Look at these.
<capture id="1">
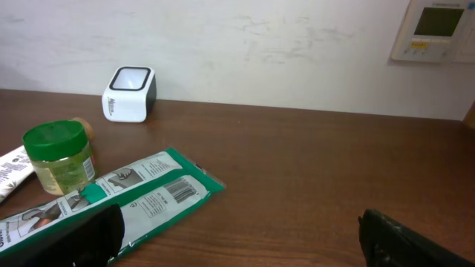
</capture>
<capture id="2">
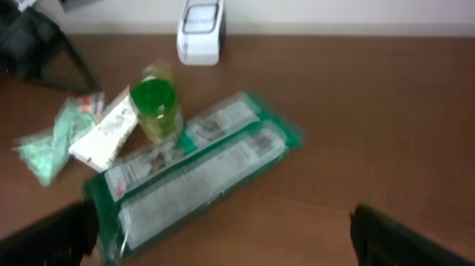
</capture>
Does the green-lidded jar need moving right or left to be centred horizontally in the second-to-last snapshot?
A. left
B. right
B.
